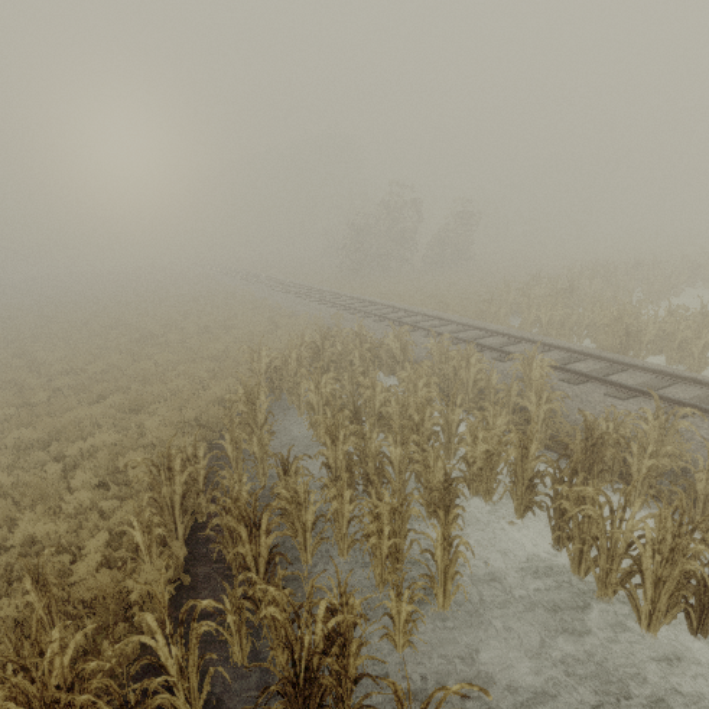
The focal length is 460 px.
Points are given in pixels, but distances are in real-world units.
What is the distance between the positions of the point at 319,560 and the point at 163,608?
3279 mm

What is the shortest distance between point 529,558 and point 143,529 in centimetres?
581

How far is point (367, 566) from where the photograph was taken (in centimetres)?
704

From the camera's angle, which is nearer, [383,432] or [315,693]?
[315,693]

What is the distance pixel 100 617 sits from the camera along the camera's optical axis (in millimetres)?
5958

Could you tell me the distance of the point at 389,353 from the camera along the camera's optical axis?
14402mm

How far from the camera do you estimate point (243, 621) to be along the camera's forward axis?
5.23 metres

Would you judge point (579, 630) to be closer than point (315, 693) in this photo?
No

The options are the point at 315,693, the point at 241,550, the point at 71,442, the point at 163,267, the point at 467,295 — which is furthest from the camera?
the point at 163,267

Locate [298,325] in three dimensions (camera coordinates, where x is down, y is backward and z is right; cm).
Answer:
(-140, -2252, -281)

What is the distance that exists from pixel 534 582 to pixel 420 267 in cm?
3409

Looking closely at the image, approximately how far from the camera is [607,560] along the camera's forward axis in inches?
241

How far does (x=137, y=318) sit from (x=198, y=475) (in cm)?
2143

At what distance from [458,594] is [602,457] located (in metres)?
3.30

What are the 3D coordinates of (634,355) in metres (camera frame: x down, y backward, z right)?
(0.06, -14.76, 8.64)

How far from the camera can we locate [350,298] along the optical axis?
86.9 feet

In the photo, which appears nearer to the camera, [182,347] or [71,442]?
[71,442]

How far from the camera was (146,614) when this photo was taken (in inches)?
166

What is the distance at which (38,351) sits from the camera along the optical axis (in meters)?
19.5

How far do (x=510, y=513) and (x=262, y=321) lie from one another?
707 inches

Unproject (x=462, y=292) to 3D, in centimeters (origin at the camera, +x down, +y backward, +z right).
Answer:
(-366, -2782, 633)

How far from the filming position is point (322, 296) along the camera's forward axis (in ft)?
91.8

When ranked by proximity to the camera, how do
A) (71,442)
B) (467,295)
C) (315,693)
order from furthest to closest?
(467,295) > (71,442) > (315,693)
